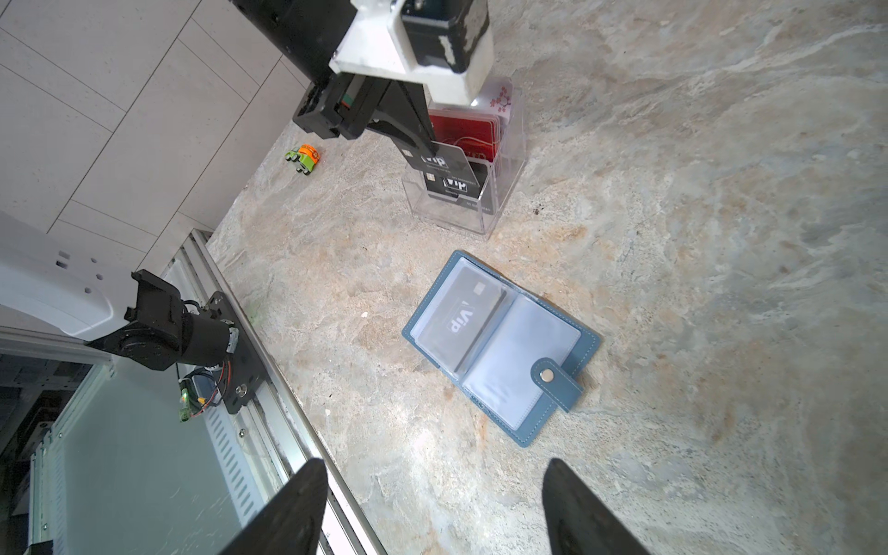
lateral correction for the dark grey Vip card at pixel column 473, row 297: right
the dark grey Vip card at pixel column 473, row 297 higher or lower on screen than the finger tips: higher
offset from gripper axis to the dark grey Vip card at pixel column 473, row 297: 5 cm right and 5 cm down
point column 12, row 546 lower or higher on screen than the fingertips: lower
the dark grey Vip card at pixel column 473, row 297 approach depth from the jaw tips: 21 cm
